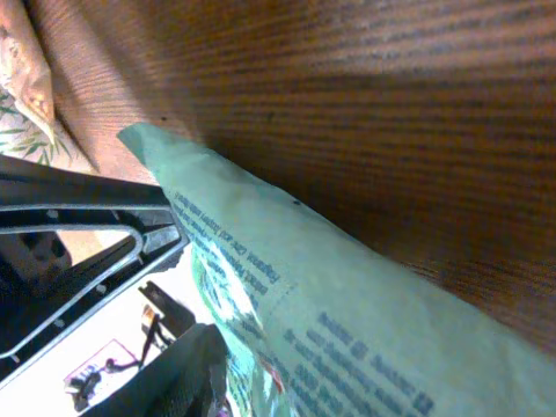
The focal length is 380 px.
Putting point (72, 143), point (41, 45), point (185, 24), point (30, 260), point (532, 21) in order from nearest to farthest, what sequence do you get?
point (532, 21), point (185, 24), point (30, 260), point (41, 45), point (72, 143)

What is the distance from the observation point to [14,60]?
167mm

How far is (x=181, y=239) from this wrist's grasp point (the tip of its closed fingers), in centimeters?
4.9

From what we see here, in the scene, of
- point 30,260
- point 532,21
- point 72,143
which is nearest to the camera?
point 532,21

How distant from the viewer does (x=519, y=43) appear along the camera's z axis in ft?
0.130

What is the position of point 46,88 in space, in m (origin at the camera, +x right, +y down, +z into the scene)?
(-0.117, -0.061, 0.198)

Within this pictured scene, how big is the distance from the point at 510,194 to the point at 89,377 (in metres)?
2.277

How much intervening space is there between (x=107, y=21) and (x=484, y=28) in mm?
112

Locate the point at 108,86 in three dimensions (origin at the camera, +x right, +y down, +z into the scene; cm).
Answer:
(-6.7, -4.8, 15.3)

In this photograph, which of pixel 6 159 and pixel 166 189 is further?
pixel 6 159

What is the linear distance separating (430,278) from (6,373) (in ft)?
0.403

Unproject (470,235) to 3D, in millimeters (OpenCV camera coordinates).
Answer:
(33, 5, 61)

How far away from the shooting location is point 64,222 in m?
0.105

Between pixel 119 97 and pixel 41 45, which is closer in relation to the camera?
pixel 119 97

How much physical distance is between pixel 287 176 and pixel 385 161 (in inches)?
1.27

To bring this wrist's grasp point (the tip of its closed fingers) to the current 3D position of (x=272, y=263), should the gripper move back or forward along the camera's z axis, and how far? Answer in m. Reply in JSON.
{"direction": "back", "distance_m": 0.031}

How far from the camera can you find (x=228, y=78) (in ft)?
0.283

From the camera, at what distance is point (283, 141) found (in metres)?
0.086

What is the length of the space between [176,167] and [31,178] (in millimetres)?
46

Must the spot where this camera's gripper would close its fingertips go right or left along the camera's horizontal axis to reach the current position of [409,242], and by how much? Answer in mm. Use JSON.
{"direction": "right", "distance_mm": 20}

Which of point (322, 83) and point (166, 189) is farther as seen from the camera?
point (166, 189)

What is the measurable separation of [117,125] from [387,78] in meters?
0.152

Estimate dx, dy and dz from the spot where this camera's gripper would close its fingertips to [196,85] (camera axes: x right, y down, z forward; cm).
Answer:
(-2.8, -6.7, 0.5)

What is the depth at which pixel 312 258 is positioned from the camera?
0.061 metres

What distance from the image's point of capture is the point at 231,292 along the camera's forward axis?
7.2cm

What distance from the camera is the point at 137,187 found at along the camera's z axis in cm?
11.4

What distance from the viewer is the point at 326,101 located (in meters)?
0.068
